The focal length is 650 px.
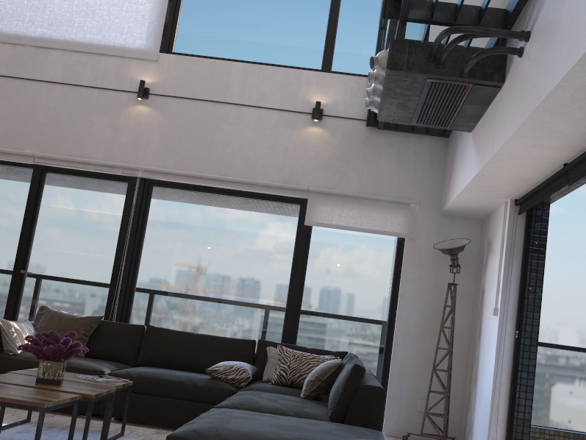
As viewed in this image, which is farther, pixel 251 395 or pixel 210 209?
pixel 210 209

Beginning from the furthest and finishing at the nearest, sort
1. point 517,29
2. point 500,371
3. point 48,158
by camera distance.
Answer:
point 48,158, point 500,371, point 517,29

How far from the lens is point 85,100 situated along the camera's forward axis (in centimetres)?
647

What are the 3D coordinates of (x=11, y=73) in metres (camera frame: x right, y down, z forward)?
(-2.76, -1.43, 6.57)

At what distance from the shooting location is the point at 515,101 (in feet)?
11.7

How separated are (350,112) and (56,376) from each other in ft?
12.2

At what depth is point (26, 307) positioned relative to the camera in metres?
6.25

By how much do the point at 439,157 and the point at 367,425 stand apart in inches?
125

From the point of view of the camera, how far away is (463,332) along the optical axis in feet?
19.2

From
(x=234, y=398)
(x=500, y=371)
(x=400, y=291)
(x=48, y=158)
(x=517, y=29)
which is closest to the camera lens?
(x=517, y=29)

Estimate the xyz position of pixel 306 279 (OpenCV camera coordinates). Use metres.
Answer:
(0.13, 0.56, 6.12)

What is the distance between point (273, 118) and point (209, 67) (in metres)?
0.83

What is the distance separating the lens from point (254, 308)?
6.11 metres

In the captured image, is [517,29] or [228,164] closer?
[517,29]

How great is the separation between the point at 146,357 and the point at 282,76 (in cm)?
291

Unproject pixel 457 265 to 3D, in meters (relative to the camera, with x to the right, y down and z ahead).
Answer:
(1.45, 0.40, 5.68)

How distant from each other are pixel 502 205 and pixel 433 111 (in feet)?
3.99

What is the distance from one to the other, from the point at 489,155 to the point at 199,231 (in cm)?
309

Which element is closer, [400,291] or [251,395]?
[251,395]

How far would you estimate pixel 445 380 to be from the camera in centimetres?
557

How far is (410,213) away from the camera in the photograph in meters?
6.06

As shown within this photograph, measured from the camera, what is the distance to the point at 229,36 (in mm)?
6551

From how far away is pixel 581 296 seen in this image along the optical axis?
1557 inches
